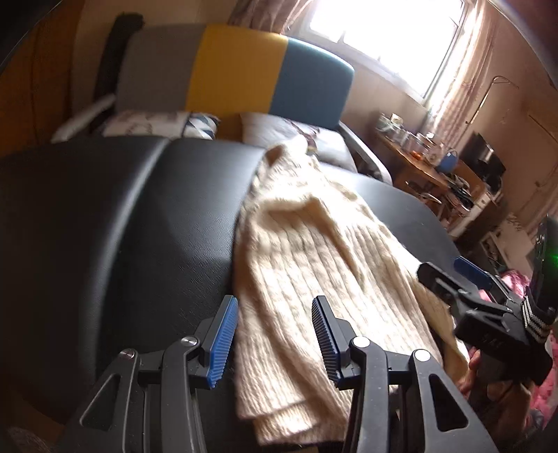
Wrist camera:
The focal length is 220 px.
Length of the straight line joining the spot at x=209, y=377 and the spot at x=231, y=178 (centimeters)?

roughly 34.8 cm

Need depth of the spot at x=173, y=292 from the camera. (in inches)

Estimated at 8.4 in.

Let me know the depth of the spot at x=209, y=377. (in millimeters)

Roughly 65 mm from the viewpoint.

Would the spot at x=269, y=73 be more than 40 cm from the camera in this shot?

yep

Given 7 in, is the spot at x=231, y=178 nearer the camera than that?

nope

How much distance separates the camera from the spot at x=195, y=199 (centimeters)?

31.1 cm or so.

